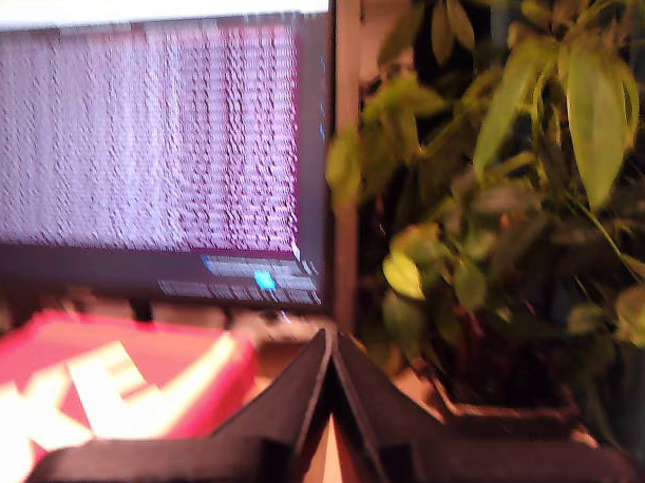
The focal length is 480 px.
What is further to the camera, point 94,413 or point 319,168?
point 319,168

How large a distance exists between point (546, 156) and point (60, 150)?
48.6cm

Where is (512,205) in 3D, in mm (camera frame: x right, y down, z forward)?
(165, -32, 417)

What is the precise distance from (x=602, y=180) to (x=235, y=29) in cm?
35.4

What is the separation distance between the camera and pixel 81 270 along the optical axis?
54.3 cm

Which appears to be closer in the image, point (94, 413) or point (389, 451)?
point (389, 451)

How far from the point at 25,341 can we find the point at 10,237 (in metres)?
0.168

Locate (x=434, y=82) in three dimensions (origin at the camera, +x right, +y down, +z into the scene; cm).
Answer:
(13.0, -18.5, 55.9)

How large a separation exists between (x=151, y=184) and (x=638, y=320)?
1.518 feet

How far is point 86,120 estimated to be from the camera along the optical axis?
0.502m

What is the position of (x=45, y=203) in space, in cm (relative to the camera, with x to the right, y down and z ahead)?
(-30.5, -4.3, 53.3)

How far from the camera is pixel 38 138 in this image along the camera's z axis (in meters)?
0.517

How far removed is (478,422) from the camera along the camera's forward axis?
1.545 feet

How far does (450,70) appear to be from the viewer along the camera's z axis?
1.827ft

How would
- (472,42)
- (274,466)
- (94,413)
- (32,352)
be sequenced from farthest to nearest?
1. (472,42)
2. (32,352)
3. (94,413)
4. (274,466)

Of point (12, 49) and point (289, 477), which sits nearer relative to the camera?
point (289, 477)

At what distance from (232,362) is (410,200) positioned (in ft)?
0.881

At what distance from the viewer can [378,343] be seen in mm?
564

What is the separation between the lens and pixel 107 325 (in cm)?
47.3

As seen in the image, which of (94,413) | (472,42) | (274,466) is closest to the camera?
(274,466)

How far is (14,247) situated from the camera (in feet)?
1.815

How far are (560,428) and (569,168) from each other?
251 mm

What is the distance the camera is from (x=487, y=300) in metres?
0.455
